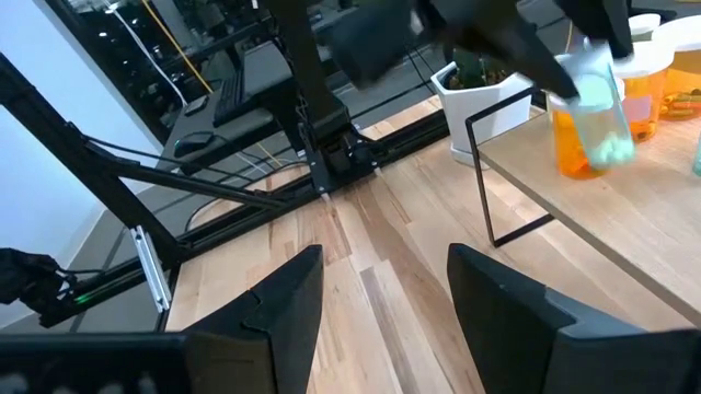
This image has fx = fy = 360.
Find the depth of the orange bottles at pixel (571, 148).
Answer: 265 millimetres
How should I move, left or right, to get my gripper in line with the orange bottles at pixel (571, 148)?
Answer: right
